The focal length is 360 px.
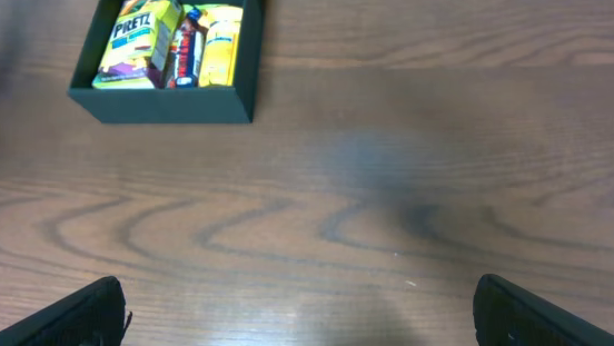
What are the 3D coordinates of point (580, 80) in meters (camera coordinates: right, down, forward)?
(0.324, -0.110, 0.437)

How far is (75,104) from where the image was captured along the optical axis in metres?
0.483

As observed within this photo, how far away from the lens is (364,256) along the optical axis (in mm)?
380

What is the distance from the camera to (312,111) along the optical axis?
1.475ft

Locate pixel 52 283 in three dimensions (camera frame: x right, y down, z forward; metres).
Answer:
(-0.287, 0.125, 0.394)

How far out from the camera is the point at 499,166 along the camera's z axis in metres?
0.406

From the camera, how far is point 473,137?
421mm

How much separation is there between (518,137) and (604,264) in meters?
0.150

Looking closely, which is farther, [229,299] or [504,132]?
[504,132]

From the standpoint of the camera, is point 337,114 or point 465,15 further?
point 465,15

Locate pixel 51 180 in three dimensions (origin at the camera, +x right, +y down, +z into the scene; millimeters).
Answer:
(-323, 10, 442)

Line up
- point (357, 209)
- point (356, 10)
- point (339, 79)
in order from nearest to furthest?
1. point (357, 209)
2. point (339, 79)
3. point (356, 10)

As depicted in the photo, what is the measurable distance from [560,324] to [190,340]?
367 millimetres

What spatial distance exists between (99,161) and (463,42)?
49.0 centimetres

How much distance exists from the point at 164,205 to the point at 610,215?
480 mm

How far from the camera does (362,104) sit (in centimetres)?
44.8

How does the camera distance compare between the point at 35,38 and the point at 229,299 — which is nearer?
the point at 229,299

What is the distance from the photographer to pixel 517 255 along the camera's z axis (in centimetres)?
36.9

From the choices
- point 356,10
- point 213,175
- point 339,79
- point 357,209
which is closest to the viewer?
point 357,209

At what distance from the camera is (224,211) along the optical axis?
16.12 inches

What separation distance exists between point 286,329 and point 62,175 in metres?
0.338

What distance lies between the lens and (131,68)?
423 mm

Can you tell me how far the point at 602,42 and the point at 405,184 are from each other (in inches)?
12.23
